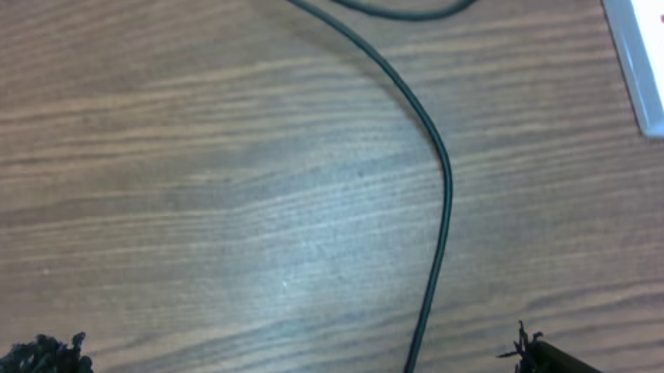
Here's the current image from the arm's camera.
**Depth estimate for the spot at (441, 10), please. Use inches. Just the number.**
11.4

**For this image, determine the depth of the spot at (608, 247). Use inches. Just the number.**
10.3

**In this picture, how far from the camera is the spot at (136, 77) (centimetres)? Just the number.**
30.1

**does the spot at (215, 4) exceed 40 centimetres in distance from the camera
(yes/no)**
No.

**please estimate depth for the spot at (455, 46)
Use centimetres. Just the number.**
28.7

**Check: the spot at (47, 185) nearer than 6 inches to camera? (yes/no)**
No.

